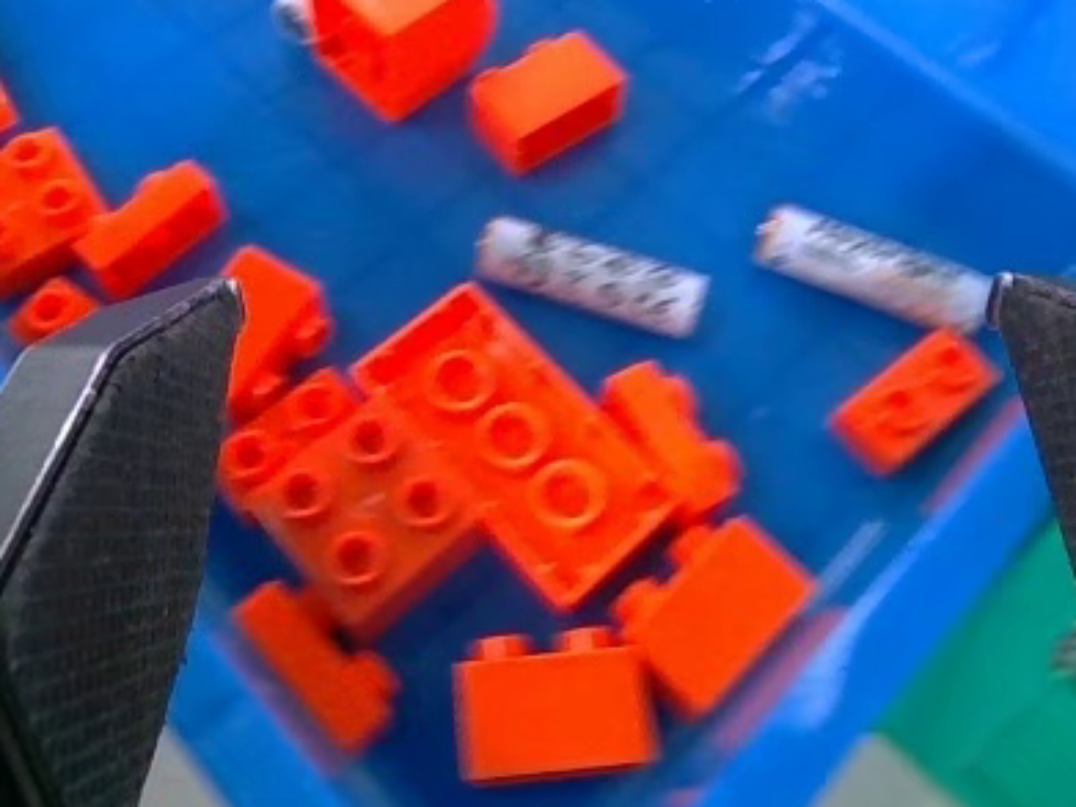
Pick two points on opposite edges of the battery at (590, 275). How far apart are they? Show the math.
Actual size ≈ 4.5 cm
Edges: (479, 241), (699, 310)
Size in pixels = √((699 − 479)² + (310 − 241)²) = 231 px
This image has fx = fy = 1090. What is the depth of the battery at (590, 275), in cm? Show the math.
Distance = focal length × actual size ÷ size in pixels = 1090 × 4.5 ÷ 231 = 21.2 cm
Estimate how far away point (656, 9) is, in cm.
25.8
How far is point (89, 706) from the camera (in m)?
0.066
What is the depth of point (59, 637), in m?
0.063
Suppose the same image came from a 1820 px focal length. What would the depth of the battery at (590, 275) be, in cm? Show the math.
Distance = focal length × actual size ÷ size in pixels = 1820 × 4.5 ÷ 231 = 35.5 cm
